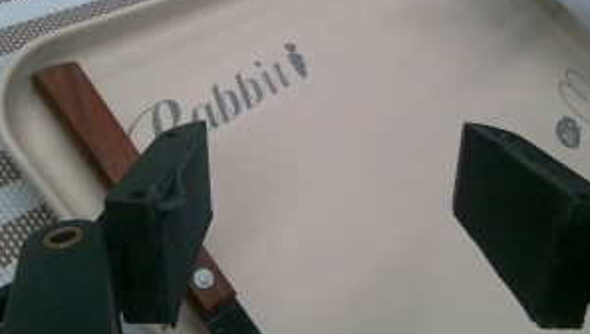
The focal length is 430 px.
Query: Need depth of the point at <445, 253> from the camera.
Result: Approx. 0.191 meters
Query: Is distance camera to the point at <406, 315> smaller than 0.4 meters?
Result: Yes
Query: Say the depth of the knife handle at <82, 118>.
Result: Approx. 0.141 meters
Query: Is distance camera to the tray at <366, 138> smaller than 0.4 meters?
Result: Yes
